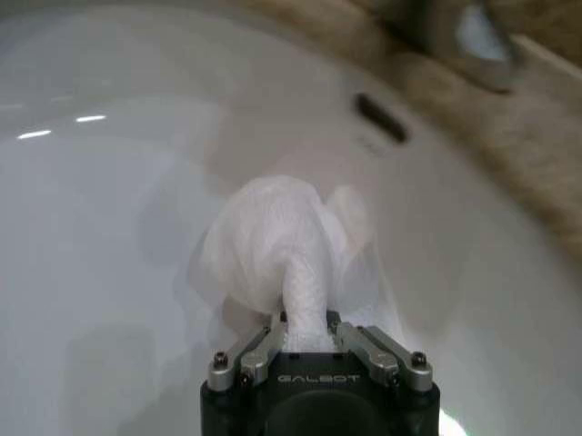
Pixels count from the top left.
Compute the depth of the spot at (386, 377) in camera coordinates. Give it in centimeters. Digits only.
12.4
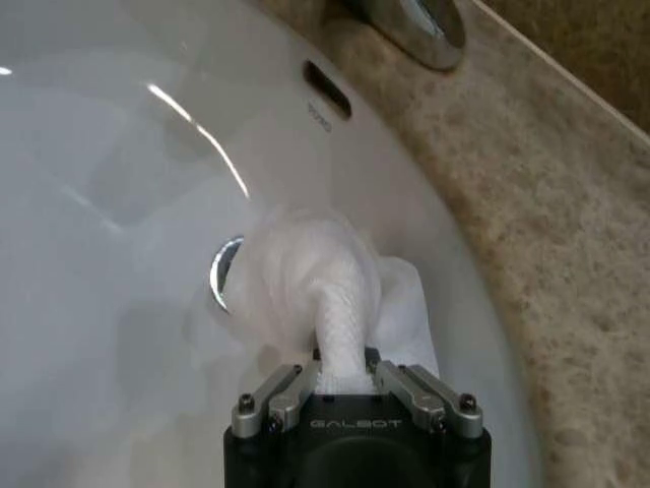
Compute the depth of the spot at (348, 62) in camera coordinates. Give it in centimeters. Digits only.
23.3
